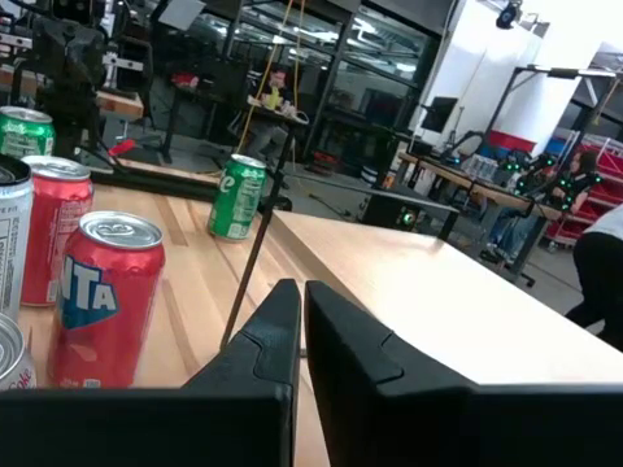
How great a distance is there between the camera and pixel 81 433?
0.033 m

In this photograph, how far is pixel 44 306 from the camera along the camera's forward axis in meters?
0.350

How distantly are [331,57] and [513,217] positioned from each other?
2.438 meters

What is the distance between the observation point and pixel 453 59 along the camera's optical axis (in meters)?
4.695

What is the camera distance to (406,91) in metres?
4.885

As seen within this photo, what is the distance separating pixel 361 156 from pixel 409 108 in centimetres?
74.9

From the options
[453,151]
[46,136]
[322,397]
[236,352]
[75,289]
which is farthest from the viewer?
[453,151]

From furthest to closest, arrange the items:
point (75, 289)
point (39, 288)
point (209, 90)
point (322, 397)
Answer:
point (209, 90), point (39, 288), point (75, 289), point (322, 397)

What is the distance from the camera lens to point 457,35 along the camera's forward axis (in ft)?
15.230

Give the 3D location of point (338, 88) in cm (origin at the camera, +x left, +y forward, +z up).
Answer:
(-29.0, 483.4, 164.0)

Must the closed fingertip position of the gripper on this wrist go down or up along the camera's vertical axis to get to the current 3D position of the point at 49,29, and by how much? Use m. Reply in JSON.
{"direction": "up", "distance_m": 0.244}

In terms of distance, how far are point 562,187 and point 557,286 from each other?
1.204 metres

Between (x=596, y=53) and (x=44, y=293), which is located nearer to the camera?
(x=44, y=293)

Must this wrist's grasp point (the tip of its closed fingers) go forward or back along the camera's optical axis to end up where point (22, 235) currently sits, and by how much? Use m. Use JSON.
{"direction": "forward", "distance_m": 0.104}

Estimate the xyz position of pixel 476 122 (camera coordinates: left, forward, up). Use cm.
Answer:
(-179.3, 479.5, 121.4)

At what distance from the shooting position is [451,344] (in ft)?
0.754

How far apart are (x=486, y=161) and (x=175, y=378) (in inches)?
147.37

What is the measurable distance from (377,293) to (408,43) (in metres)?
5.088

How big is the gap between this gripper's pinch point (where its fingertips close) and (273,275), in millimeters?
478

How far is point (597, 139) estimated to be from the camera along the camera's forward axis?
15.371 feet

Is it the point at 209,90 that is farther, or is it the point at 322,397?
the point at 209,90

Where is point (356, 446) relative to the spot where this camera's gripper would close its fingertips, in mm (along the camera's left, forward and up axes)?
(-7, -42, -16)

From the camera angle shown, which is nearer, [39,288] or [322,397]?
[322,397]

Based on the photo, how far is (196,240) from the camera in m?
0.603

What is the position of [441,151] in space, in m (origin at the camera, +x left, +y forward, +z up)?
(-1.325, 4.484, 0.848)

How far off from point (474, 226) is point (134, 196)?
10.128 ft

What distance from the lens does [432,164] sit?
148.94 inches
